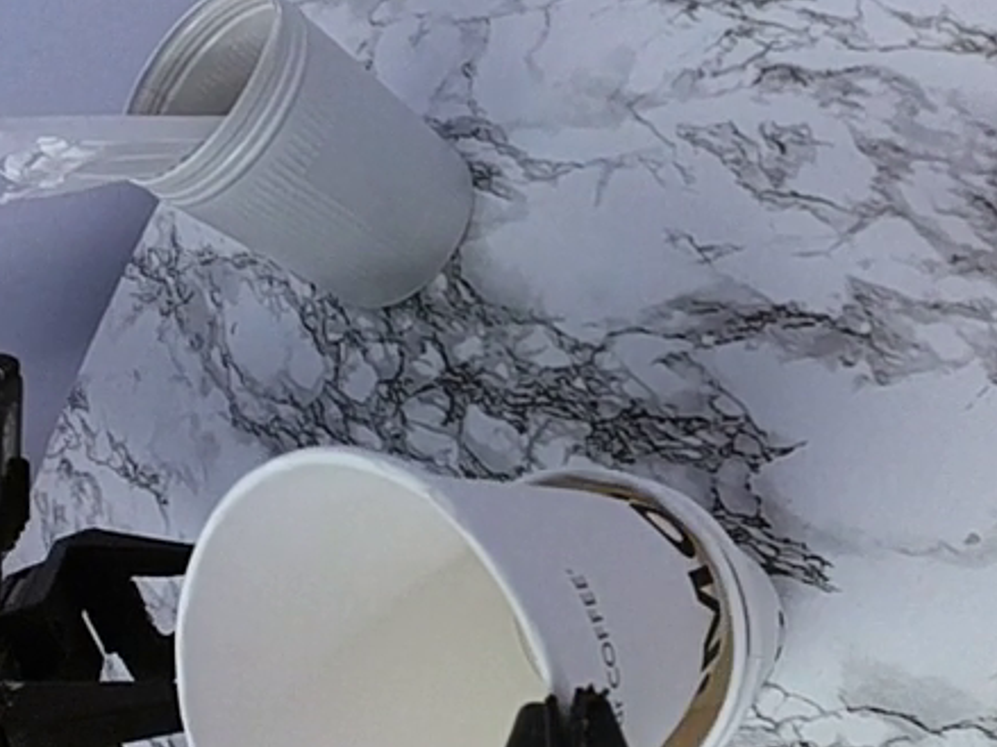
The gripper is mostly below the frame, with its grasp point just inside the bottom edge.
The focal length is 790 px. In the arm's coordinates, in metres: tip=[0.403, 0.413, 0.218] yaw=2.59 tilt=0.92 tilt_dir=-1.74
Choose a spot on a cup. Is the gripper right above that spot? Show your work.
Cup: at (380, 609)
Going straight down, the gripper lands at: (804, 657)
Offset right in the image ≈ -0.062 m
Offset up in the image ≈ 0.018 m
Image right, in the arm's axes = (cos(yaw), sin(yaw)) = (cos(2.59), sin(2.59)) = (-0.852, 0.524)
Image up, in the arm's axes = (-sin(yaw), cos(yaw)) = (-0.524, -0.852)
Move = offset right × image right + offset up × image up = -0.062 × (-0.852, 0.524) + 0.018 × (-0.524, -0.852) = (0.043, -0.048) m
New position = tip + move = (0.403, 0.413) + (0.043, -0.048) = (0.446, 0.365) m
Distance to move = √(0.043² + (-0.048)²) = 0.064 m
Lined up (within 0.02 m)? 0.064 ≥ 0.02, so no
